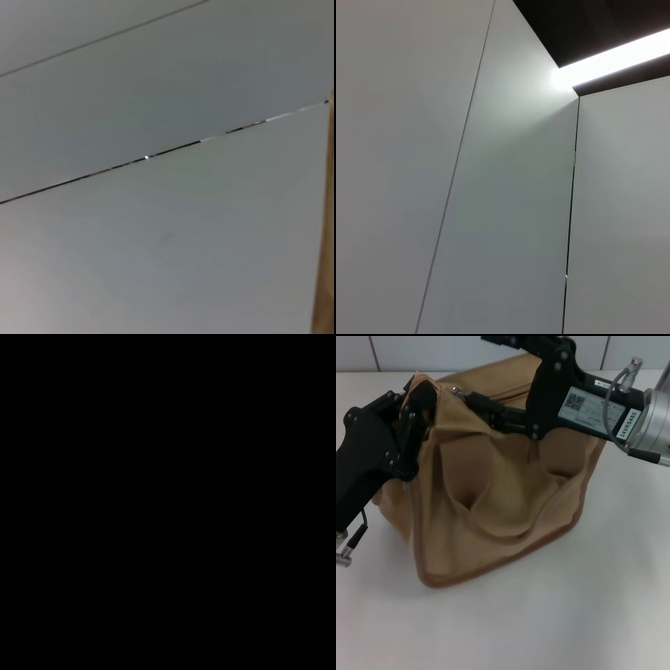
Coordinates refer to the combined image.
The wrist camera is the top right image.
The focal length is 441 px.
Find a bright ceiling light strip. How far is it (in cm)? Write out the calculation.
Position in the image: (624, 51)
Opposite edges: (633, 41), (641, 62)
Apparent size = sqrt((641 - 633)^2 + (62 - 41)^2) = 22 px
Physical size ≈ 16.2 cm
Depth = focal length * physical size / apparent size = 441 * 16.2 / 22 = 324.7 cm
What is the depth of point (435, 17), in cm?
74.9
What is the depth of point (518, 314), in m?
0.787
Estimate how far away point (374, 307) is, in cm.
53.7
